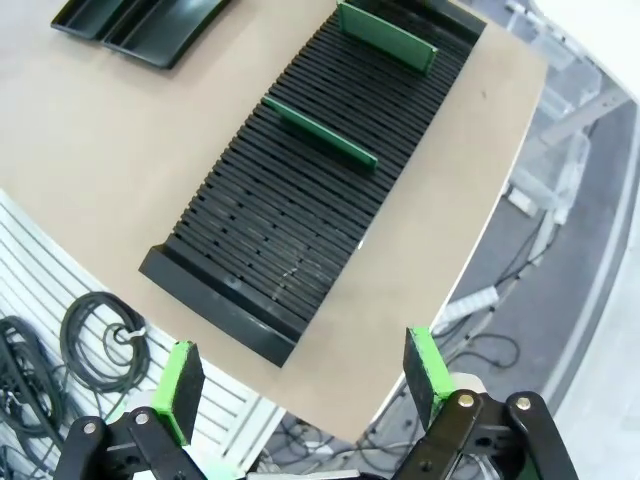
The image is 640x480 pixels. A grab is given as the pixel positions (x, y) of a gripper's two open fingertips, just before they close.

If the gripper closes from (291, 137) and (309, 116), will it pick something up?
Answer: Yes

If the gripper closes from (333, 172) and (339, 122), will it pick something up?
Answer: Yes

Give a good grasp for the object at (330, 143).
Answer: [[313, 150], [328, 127]]

